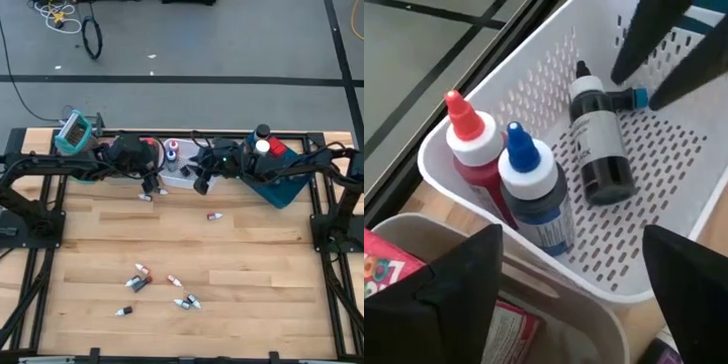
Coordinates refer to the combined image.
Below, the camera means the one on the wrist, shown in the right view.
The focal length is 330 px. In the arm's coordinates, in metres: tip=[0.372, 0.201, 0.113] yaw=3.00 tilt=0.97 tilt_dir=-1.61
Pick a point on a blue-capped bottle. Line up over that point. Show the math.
Blue-capped bottle: pixel (533, 187)
Where the gripper would land: (582, 278)
Gap right in the image ≈ -0.020 m
Gap up in the image ≈ 0.038 m
Image right, in the arm's axes = (cos(yaw), sin(yaw)) = (cos(3.00), sin(3.00)) = (-0.990, 0.141)
Image up, in the arm's axes = (-sin(yaw), cos(yaw)) = (-0.141, -0.990)
Move = gap right * image right + gap up * image up = -0.020 * (-0.990, 0.141) + 0.038 * (-0.141, -0.990) = (0.014, -0.040) m
Target = tip + move = (0.372, 0.201) + (0.014, -0.040) = (0.386, 0.161) m
Length of the move = sqrt(0.014^2 + (-0.040)^2) = 0.042 m
Lined up before the move (within 0.02 m)? 0.042 >= 0.02, so no
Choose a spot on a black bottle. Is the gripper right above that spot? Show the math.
Black bottle: pixel (599, 136)
Where the gripper would land: (582, 278)
Gap right in the image ≈ 0.017 m
Gap up in the image ≈ 0.120 m
Image right, in the arm's axes = (cos(yaw), sin(yaw)) = (cos(3.00), sin(3.00)) = (-0.990, 0.141)
Image up, in the arm's axes = (-sin(yaw), cos(yaw)) = (-0.141, -0.990)
Move = gap right * image right + gap up * image up = 0.017 * (-0.990, 0.141) + 0.120 * (-0.141, -0.990) = (-0.034, -0.116) m
Target = tip + move = (0.372, 0.201) + (-0.034, -0.116) = (0.338, 0.085) m
Length of the move = sqrt((-0.034)^2 + (-0.116)^2) = 0.121 m
Lined up (within 0.02 m)? 0.121 >= 0.02, so no
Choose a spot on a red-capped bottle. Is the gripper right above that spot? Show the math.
Red-capped bottle: pixel (467, 142)
Where the gripper would land: (582, 278)
Gap right in the image ≈ -0.050 m
Gap up in the image ≈ 0.062 m
Image right, in the arm's axes = (cos(yaw), sin(yaw)) = (cos(3.00), sin(3.00)) = (-0.990, 0.141)
Image up, in the arm's axes = (-sin(yaw), cos(yaw)) = (-0.141, -0.990)
Move = gap right * image right + gap up * image up = -0.050 * (-0.990, 0.141) + 0.062 * (-0.141, -0.990) = (0.041, -0.068) m
Target = tip + move = (0.372, 0.201) + (0.041, -0.068) = (0.413, 0.133) m
Length of the move = sqrt(0.041^2 + (-0.068)^2) = 0.079 m
Lined up (within 0.02 m)? 0.079 >= 0.02, so no
